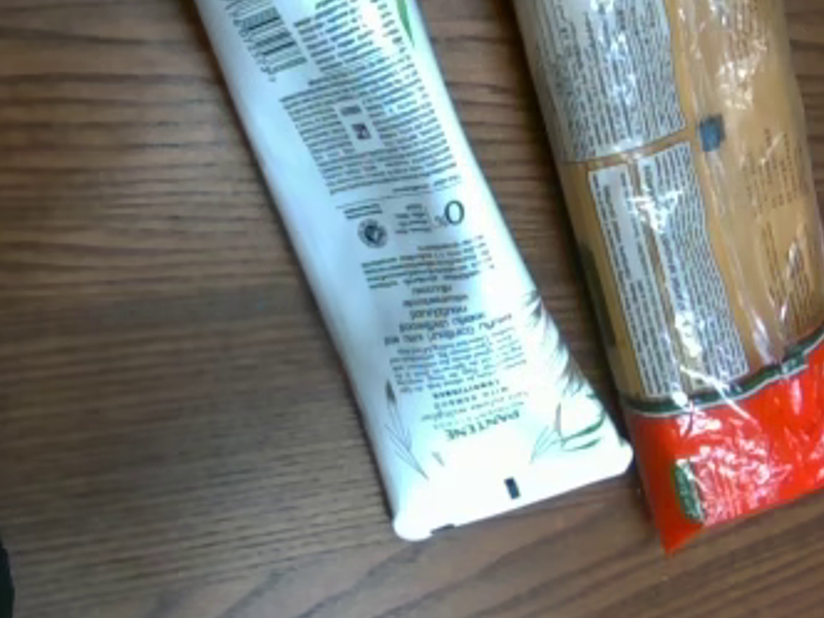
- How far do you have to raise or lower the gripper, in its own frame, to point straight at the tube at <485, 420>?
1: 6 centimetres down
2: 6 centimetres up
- 1
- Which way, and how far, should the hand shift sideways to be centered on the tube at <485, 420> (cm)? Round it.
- 2 centimetres to the right
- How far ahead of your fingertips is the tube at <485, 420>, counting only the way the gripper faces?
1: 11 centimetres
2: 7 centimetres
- 1
